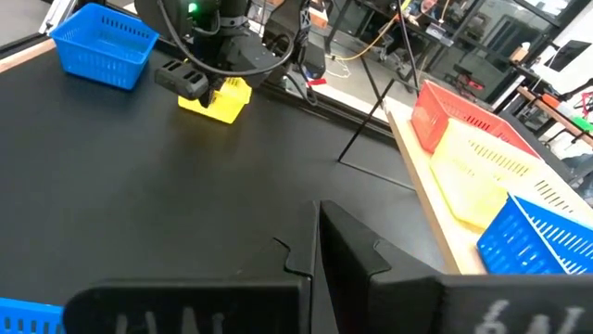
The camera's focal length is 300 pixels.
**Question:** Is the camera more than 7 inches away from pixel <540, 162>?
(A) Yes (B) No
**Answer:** (A)

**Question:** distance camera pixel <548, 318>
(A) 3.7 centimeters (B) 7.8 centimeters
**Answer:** (A)

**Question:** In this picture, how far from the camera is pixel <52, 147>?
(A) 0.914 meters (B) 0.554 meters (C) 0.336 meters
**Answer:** (C)

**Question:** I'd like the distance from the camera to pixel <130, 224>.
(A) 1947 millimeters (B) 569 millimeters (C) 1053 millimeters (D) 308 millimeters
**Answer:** (D)

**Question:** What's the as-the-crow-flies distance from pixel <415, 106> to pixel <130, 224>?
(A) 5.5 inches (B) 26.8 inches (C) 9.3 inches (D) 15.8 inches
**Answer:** (D)

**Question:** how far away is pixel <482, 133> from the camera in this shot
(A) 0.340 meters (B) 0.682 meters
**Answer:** (A)

